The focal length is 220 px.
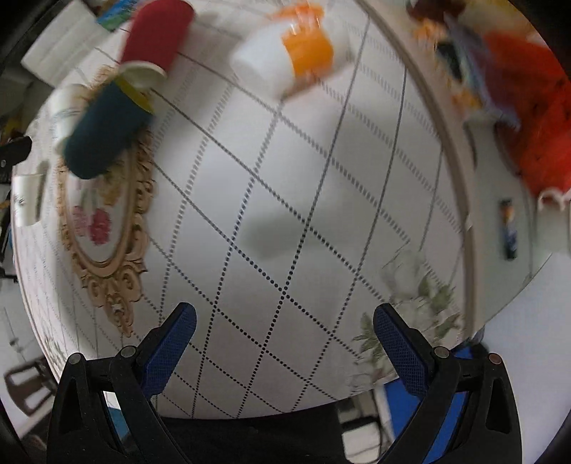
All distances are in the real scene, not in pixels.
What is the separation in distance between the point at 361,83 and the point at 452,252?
7.39 inches

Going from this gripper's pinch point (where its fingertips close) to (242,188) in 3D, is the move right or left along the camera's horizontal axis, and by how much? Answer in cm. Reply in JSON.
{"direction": "left", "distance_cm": 3.4}

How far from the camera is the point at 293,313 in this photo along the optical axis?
180 millimetres

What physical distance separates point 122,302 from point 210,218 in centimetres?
14.2

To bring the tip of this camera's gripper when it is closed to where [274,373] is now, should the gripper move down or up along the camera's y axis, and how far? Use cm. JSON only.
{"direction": "down", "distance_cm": 9.0}

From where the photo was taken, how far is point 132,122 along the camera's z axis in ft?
0.50

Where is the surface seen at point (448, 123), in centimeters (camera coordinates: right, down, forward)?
(17.2, -12.4, 15.5)

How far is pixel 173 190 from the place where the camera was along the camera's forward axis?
17.4 cm

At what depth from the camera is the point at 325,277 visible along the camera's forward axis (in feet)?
0.58

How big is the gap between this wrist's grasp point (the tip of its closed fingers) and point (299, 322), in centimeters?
6.1

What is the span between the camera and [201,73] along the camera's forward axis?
16.3 cm

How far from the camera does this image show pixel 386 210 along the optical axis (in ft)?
0.56

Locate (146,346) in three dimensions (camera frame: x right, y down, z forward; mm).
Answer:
(-53, 40, 65)

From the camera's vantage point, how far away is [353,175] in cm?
16.9

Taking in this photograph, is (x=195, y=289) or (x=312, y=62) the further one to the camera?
(x=195, y=289)

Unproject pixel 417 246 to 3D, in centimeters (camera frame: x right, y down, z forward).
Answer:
(12.0, 0.4, 17.2)

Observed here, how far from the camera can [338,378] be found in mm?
184

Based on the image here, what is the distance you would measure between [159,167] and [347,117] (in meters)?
0.18

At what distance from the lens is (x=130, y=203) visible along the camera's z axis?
0.18m

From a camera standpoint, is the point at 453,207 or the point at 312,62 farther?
the point at 453,207

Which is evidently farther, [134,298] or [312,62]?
[134,298]

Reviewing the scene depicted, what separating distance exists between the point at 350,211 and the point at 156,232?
0.564 feet

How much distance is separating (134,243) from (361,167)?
220 millimetres

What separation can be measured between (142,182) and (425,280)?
0.934 feet

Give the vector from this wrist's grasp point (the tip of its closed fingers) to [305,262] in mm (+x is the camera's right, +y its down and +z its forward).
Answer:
(17, -20, 47)
